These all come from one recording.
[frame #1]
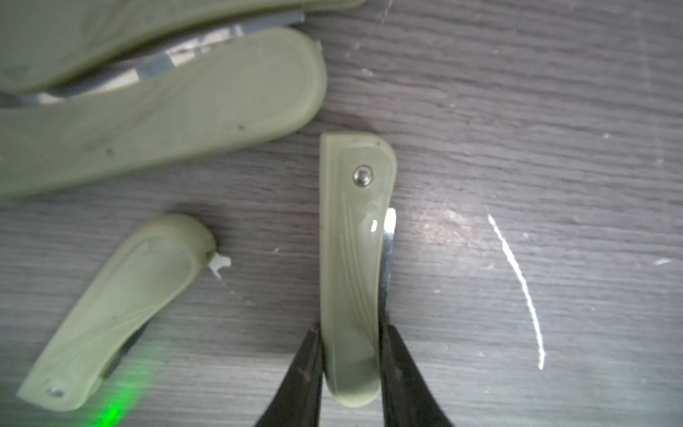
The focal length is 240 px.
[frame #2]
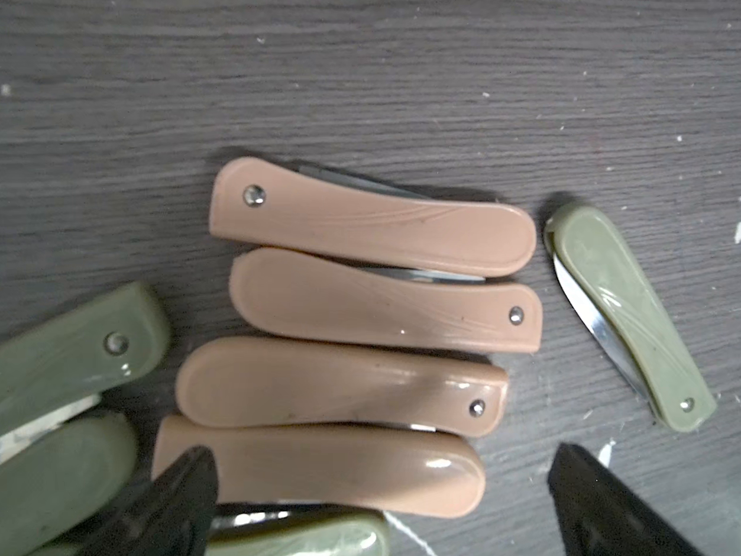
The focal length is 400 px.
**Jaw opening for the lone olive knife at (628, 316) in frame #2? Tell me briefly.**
About 26 millimeters across.

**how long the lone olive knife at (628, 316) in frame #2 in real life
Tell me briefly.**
About 98 millimeters, I think.

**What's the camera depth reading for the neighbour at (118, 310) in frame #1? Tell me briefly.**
The neighbour at (118, 310) in frame #1 sits about 76 millimeters away.

